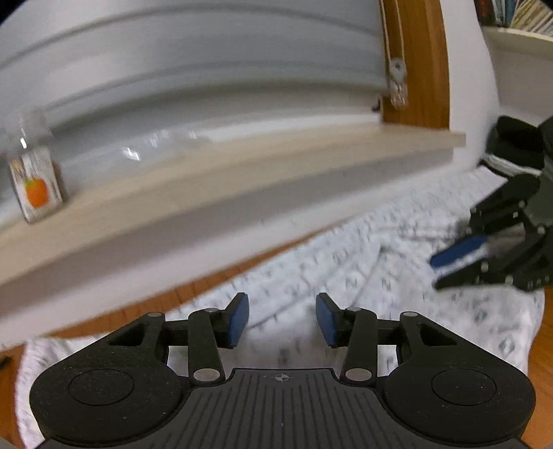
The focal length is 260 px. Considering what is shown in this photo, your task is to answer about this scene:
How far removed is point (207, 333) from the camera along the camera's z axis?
0.08 m

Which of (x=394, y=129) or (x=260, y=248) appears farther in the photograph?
(x=394, y=129)

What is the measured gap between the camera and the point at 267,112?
0.32 m

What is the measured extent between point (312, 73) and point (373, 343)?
1.121ft

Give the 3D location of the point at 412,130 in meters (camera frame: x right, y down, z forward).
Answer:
(0.201, -0.163, 0.351)

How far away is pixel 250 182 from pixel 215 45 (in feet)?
0.59

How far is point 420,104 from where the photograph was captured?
37.0cm

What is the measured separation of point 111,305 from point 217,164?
0.17 m

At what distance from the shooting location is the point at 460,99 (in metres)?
0.42

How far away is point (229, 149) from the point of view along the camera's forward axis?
0.24 meters

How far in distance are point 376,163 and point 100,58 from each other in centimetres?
36.6

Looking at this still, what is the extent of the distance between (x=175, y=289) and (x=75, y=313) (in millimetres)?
113

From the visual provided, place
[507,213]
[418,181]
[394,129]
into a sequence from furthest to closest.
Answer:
[418,181], [394,129], [507,213]

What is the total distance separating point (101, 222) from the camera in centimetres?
14.6

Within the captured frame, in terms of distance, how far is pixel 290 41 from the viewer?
0.27 m

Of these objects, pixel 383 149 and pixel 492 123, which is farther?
pixel 492 123

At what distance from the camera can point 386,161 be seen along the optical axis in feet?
1.14

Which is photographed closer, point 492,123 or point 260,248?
point 260,248

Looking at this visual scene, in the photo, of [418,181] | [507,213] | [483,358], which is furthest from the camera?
[418,181]

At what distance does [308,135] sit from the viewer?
0.29 metres

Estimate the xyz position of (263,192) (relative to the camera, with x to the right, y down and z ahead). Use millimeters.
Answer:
(-21, -42, 263)

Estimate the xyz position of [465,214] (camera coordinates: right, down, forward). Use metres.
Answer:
(0.268, -0.030, 0.317)

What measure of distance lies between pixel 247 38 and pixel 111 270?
29.1cm
